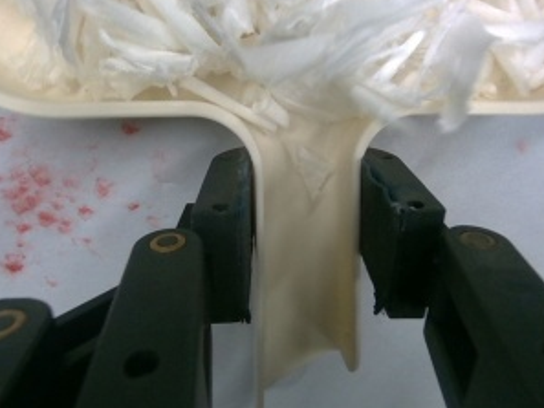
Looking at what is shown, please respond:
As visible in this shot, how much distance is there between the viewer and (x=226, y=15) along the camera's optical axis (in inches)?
3.23

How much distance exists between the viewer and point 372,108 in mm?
86

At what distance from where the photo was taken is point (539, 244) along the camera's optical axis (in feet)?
0.400

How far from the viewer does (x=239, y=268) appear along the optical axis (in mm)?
66

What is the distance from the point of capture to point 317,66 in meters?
0.084

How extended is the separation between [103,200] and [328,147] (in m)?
0.063

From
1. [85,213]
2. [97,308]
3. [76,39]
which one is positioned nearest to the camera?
[97,308]

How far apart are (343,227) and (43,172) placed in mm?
81

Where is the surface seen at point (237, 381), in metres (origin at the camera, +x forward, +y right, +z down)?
(0.122, -0.011, 0.055)

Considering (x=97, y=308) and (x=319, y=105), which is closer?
(x=97, y=308)

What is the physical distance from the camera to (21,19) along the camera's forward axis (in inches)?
3.41

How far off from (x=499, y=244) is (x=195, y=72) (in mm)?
67

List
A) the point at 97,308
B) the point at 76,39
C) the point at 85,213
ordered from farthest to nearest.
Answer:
the point at 85,213 > the point at 76,39 > the point at 97,308

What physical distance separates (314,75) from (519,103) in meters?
0.047

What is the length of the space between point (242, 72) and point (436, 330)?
0.064 meters

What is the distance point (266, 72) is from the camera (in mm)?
85

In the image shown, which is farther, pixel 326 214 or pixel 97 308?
pixel 326 214

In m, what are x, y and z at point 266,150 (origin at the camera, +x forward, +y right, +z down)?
(0.092, -0.001, -0.012)

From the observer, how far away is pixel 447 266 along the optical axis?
0.062m

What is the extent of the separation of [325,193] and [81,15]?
6.4 cm

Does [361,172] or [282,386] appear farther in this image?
[282,386]

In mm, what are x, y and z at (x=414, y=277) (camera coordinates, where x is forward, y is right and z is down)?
(70, 26, 13)

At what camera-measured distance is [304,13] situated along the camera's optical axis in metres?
0.084
